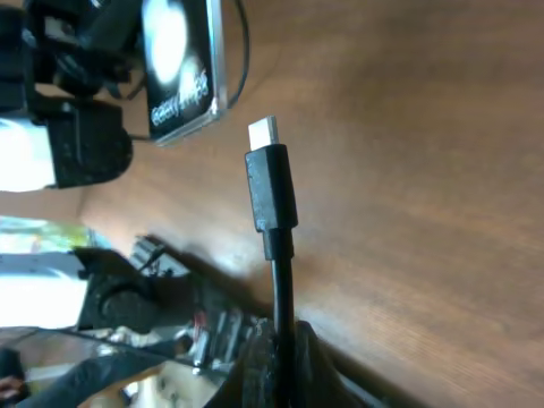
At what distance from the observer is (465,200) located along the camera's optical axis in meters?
0.283

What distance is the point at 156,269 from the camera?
533mm

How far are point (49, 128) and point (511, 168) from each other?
0.353 meters

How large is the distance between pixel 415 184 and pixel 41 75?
0.321 meters

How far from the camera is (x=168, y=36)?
18.0 cm

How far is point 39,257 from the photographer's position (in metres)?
0.357

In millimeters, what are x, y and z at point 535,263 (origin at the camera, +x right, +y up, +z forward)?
(183, -41, 244)

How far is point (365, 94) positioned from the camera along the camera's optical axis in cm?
36.5

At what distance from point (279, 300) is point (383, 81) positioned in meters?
0.321

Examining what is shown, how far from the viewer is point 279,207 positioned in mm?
85

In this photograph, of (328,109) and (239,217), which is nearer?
(328,109)

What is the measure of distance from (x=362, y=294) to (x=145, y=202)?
455 millimetres

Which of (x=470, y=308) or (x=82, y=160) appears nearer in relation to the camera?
(x=470, y=308)

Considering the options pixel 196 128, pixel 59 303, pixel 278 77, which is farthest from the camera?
pixel 278 77

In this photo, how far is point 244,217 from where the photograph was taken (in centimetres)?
46.8

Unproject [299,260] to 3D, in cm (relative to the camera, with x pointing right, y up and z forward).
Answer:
(3.0, -6.0, 39.3)

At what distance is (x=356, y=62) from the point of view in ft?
1.242

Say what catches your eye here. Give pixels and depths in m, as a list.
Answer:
- metal-tipped connector (271, 183): 0.085 m
- phone (181, 61): 0.170 m
